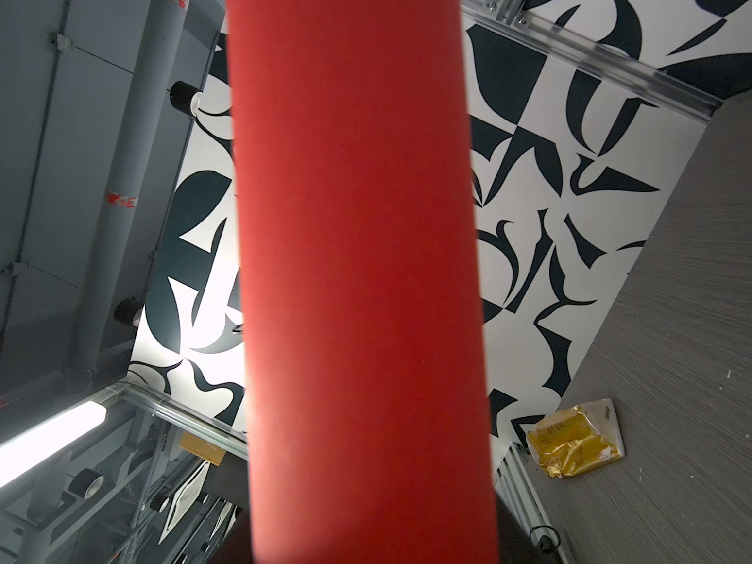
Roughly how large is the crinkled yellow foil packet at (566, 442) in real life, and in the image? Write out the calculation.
Actual span ≈ 15.1 cm
Opposite edges: (532, 454), (618, 426)
Apparent span = sqrt((618 - 532)^2 + (454 - 426)^2) = 90 px
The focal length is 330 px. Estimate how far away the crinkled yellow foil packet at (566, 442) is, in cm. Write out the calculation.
Distance = focal length * actual span / apparent span = 330 * 15.1 / 90 = 55.4 cm
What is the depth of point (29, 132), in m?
2.043
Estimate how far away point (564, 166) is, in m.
0.648
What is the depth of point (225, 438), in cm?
78.6
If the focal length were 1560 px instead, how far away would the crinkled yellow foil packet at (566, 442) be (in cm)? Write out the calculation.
Distance = focal length * actual span / apparent span = 1560 * 15.1 / 90 = 261.7 cm
